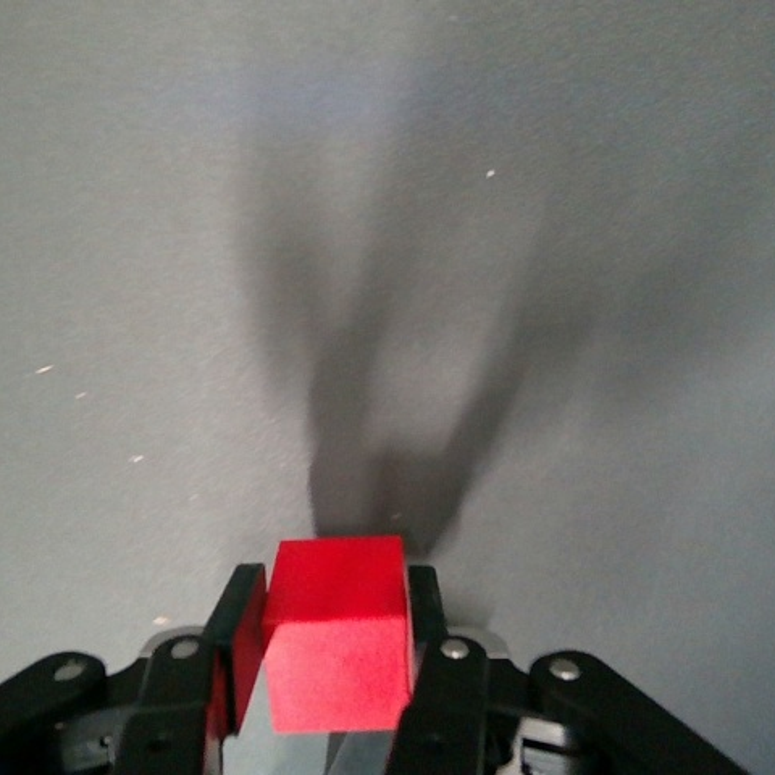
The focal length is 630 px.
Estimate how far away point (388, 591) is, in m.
0.149
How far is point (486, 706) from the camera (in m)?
0.100
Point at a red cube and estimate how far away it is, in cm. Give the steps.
Location: (338, 628)
Endpoints: (333, 538), (342, 730)
Size in pixels = √((342 − 333)² + (730 − 538)²) = 192 px
True size ≈ 4.6 cm
Depth = focal length × true size ÷ size in pixels = 630 × 4.6 ÷ 192 = 15.1 cm
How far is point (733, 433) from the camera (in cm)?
16.9
